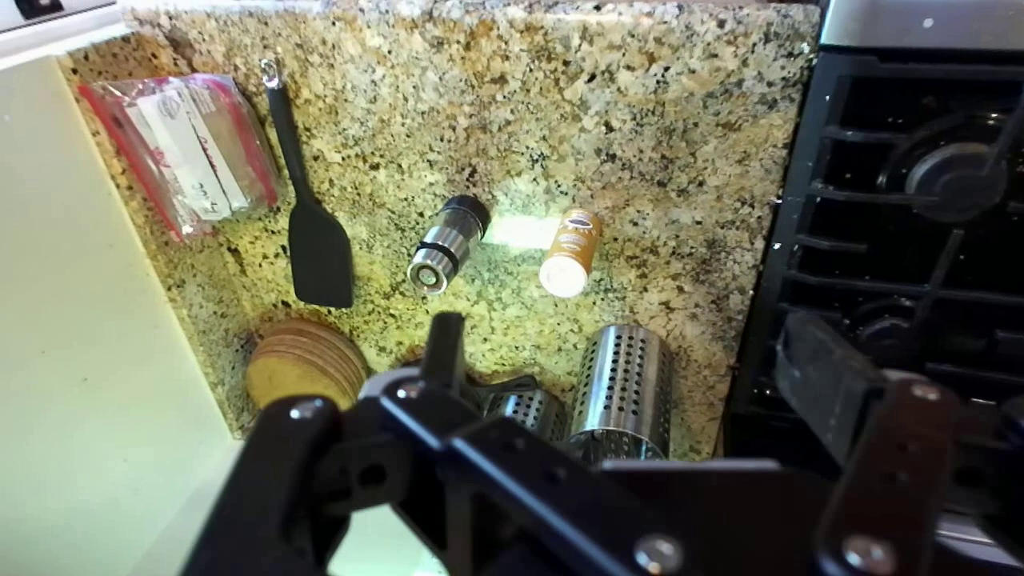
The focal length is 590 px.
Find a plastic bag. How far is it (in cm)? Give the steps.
Pixel: (179, 121)
Endpoints: (134, 172), (245, 101)
Span in the image = sqrt((245 - 134)^2 + (172 - 101)^2) = 132 px
True span: about 15.6 cm
Depth = focal length * true span / span in the image = 590 * 15.6 / 132 = 69.7 cm
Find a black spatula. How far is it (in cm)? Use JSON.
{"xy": [318, 238], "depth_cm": 80.2}
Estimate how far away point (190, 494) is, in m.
0.897
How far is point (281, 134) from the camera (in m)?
0.711
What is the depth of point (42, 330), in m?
0.647
